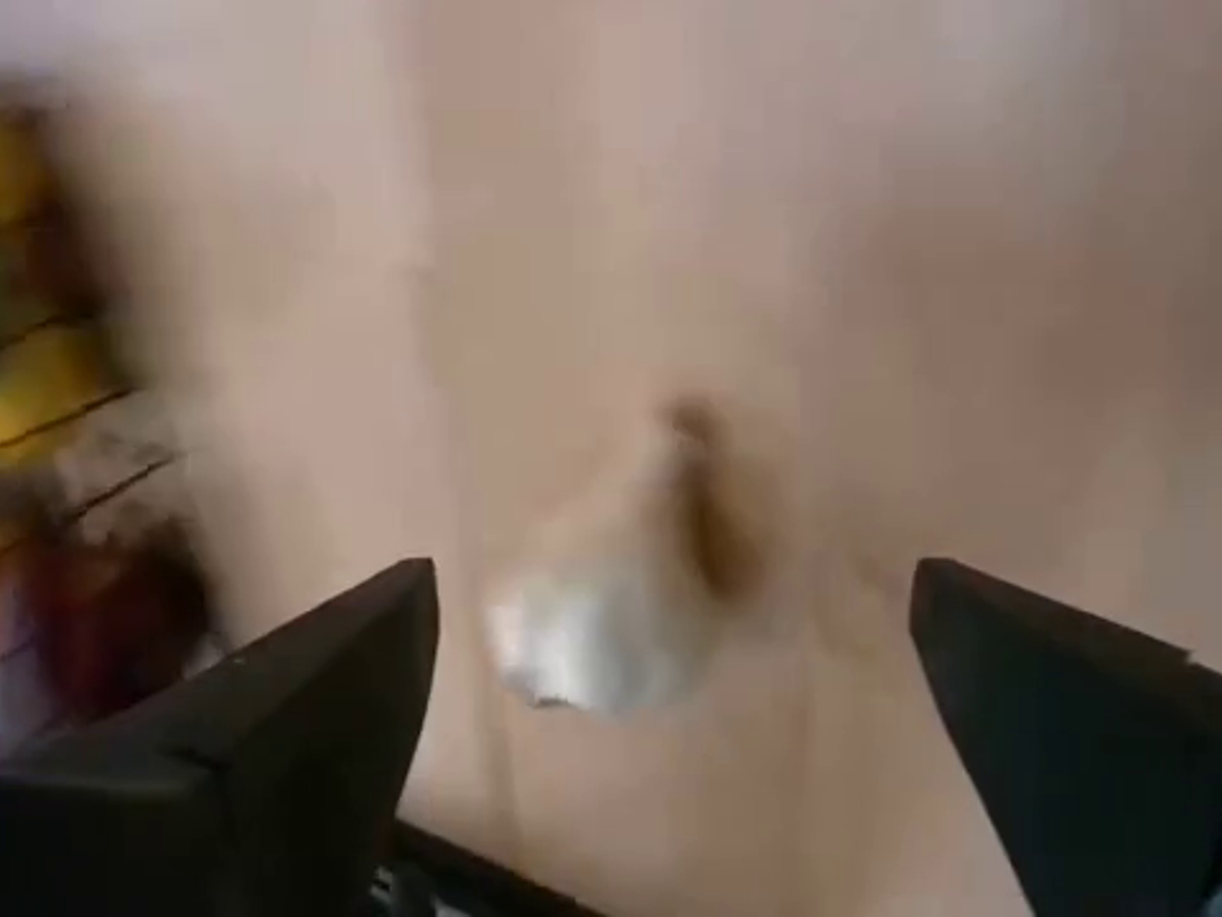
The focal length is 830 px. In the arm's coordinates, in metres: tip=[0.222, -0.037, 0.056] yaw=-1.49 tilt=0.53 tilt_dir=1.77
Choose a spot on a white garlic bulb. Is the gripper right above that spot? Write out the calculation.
White garlic bulb: pixel (602, 612)
Where the gripper would land: (828, 441)
Error right in the picture: about -0.034 m
Error up in the picture: about -0.031 m
Picture right, in the arm's axes = (cos(yaw), sin(yaw)) = (cos(-1.49), sin(-1.49)) = (0.081, -0.997)
Picture up, in the arm's axes = (-sin(yaw), cos(yaw)) = (0.997, 0.081)
Move = error right * picture right + error up * picture up = -0.034 * (0.081, -0.997) + (-0.031) * (0.997, 0.081) = (-0.034, 0.031) m
New position = tip + move = (0.222, -0.037) + (-0.034, 0.031) = (0.188, -0.006) m
Distance to move = sqrt((-0.034)^2 + 0.031^2) = 0.046 m
Lined up (within 0.02 m)? 0.046 >= 0.02, so no
